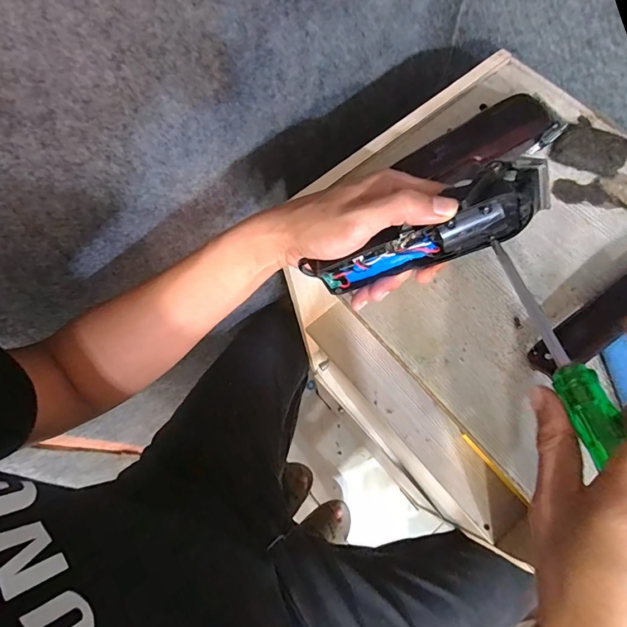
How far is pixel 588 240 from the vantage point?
33.5 centimetres

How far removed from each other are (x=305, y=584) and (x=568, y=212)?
505mm

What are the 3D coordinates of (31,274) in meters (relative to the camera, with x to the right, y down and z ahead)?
(-0.274, -0.038, 0.403)

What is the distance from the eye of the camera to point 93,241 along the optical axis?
42.6 centimetres

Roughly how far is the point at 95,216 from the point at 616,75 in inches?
20.25

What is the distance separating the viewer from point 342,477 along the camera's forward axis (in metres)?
1.104

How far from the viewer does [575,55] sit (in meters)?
0.392

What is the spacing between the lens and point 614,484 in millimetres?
160

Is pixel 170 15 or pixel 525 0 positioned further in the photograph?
pixel 525 0

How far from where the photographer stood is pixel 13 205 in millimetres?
342

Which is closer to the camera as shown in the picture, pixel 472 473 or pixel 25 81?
pixel 25 81

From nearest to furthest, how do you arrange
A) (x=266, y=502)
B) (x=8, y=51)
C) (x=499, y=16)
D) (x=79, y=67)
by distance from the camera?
(x=8, y=51) → (x=79, y=67) → (x=499, y=16) → (x=266, y=502)

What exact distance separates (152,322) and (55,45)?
0.681 feet

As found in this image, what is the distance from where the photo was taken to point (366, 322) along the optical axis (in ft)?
1.080

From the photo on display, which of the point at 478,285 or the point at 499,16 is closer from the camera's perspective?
the point at 478,285

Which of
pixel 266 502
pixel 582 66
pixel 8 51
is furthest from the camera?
pixel 266 502

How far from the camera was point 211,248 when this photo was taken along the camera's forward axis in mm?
326

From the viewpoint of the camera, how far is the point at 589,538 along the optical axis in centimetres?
16.4

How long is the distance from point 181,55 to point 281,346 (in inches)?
19.39

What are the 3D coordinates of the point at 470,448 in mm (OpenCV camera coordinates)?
(210, 180, 539)

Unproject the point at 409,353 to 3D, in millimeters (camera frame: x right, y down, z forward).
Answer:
(75, 31, 316)

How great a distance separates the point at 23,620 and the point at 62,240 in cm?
31.2

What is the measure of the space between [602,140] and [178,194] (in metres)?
0.416
